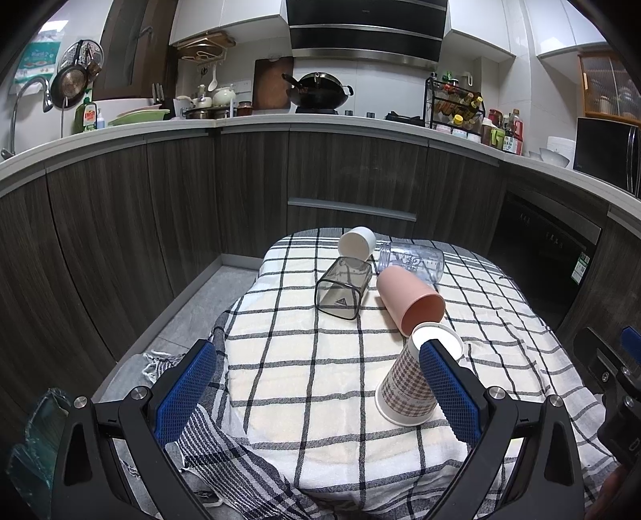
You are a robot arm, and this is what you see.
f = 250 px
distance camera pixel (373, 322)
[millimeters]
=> About 354 mm.
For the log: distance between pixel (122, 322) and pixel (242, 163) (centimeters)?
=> About 86.9 cm.
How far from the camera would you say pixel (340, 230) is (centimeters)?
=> Maybe 66.4 cm.
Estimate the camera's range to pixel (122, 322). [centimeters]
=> I'd estimate 65.1 cm.
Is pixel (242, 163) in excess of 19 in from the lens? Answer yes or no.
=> Yes.
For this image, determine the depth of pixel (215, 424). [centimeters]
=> The camera is 17.9 cm from pixel (215, 424).
